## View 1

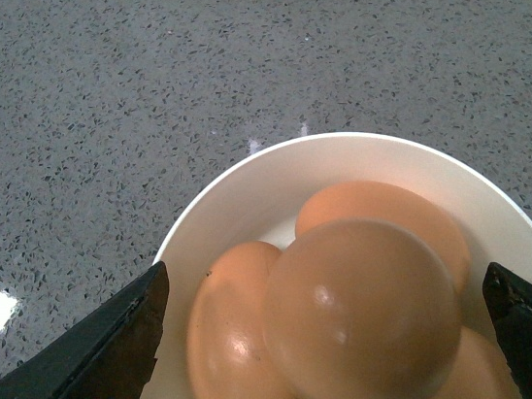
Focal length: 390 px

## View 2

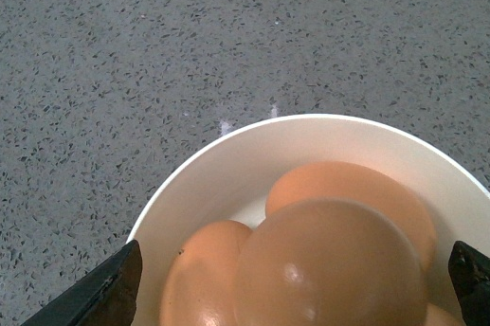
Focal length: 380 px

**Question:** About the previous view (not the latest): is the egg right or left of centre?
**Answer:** right

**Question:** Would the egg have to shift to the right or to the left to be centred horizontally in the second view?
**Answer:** left

